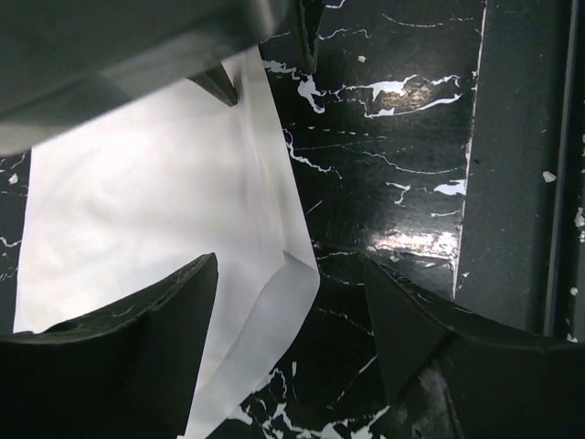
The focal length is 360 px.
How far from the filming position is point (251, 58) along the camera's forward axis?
0.189 m

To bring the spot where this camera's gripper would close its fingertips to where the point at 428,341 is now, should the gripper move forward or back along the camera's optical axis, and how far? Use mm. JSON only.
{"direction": "back", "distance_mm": 68}

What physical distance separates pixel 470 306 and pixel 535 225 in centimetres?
4.4

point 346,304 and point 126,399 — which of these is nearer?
point 126,399

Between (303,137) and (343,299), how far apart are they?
0.080m

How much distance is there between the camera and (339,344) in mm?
160

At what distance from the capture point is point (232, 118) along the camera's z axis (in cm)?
18.6

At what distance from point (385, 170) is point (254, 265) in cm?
7.7

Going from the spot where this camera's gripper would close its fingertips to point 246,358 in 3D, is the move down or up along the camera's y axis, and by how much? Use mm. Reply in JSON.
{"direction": "down", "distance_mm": 45}

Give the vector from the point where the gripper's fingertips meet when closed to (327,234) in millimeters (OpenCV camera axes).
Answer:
(18, -14, 18)

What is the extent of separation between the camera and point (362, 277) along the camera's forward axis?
0.530ft

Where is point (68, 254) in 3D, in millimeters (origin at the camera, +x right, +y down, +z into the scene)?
(-128, 18, 199)

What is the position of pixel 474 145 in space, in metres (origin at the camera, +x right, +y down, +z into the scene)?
(0.081, -0.035, 0.159)

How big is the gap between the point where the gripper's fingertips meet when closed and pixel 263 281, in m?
0.027

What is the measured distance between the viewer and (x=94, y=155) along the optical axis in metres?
0.204

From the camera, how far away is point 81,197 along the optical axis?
0.664ft

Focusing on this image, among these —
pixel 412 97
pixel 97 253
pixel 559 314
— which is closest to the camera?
pixel 559 314

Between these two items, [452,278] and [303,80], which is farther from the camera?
[303,80]

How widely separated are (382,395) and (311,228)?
8.0cm

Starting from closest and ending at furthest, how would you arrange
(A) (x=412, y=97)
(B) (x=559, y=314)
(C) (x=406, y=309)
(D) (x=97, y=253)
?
(C) (x=406, y=309) < (B) (x=559, y=314) < (A) (x=412, y=97) < (D) (x=97, y=253)

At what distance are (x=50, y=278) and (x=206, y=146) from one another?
0.117 meters

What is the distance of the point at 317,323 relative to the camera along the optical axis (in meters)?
0.163

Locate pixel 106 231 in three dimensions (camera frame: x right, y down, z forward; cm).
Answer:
(-10.3, 0.5, 19.6)

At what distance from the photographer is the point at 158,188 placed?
191 mm

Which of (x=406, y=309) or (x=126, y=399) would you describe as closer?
(x=126, y=399)

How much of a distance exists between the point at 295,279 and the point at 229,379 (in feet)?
0.188

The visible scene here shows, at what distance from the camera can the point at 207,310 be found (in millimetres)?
138
